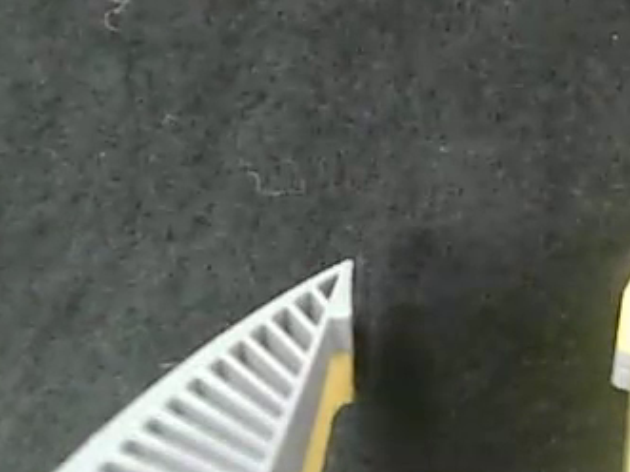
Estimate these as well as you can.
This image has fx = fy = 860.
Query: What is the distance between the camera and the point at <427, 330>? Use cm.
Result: about 13.5 cm
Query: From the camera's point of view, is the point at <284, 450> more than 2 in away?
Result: yes
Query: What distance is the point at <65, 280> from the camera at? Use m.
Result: about 0.142 m
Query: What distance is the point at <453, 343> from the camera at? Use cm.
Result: about 13.4 cm
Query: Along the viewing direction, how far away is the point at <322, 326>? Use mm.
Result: about 112 mm
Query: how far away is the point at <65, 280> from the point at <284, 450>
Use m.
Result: about 0.061 m
